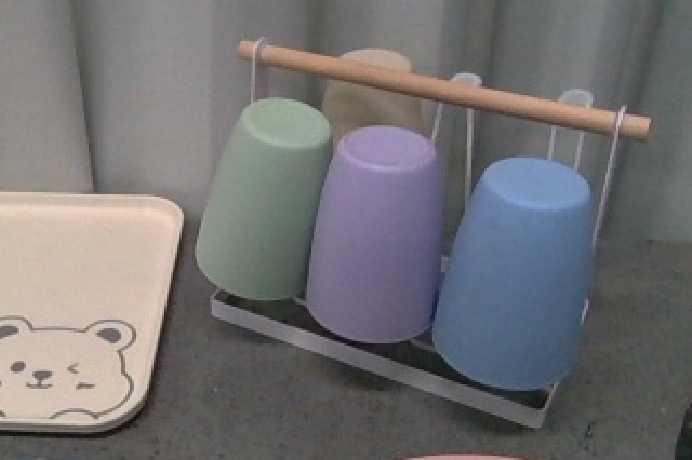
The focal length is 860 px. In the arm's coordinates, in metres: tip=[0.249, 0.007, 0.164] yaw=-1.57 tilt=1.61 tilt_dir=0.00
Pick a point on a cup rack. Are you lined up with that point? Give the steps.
Cup rack: pixel (440, 87)
Spot straight below the gripper: below the picture
Gap right in the picture ≈ 0.112 m
Gap up in the picture ≈ 0.418 m
Picture right, in the arm's axes = (cos(yaw), sin(yaw)) = (cos(-1.57), sin(-1.57)) = (0.001, -1.000)
Picture up, in the arm's axes = (-sin(yaw), cos(yaw)) = (1.000, 0.001)
Move = gap right × picture right + gap up × picture up = 0.112 × (0.001, -1.000) + 0.418 × (1.000, 0.001) = (0.418, -0.112) m
Goal = tip + move = (0.249, 0.007) + (0.418, -0.112) = (0.667, -0.105) m
Distance to move = √(0.418² + (-0.112)²) = 0.433 m
Lined up (within 0.02 m)? 0.433 ≥ 0.02, so no
